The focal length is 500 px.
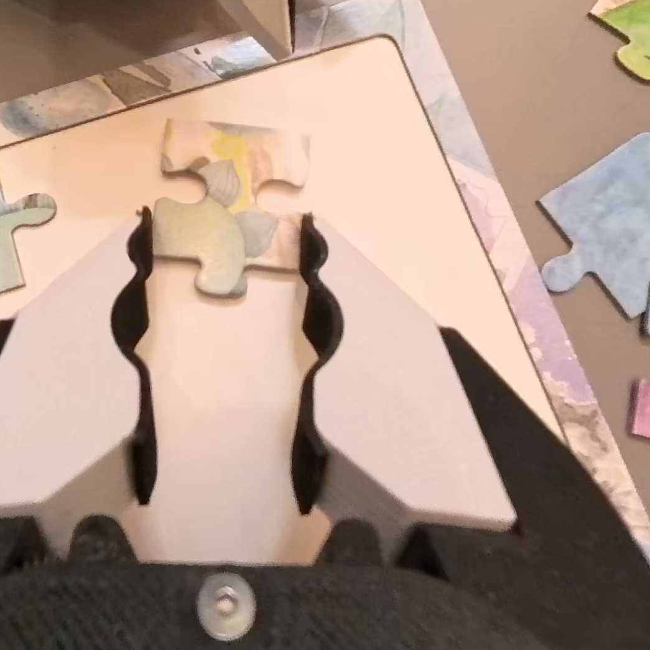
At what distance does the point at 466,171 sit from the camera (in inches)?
6.67

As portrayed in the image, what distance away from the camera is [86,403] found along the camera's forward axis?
0.073m

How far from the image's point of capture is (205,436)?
14.9 centimetres

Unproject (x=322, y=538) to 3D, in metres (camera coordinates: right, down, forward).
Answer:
(-0.004, 0.059, 0.155)

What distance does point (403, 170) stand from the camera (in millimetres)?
165

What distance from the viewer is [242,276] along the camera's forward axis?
15.3cm

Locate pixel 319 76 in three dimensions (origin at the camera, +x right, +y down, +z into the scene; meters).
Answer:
(-0.003, -0.085, 0.161)

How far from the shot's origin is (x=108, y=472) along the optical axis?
0.066 metres

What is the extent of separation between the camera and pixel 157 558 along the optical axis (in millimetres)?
145

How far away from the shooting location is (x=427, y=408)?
8.2cm

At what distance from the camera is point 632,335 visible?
178 mm

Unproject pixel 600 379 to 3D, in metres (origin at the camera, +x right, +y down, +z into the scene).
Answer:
(0.080, 0.014, 0.175)
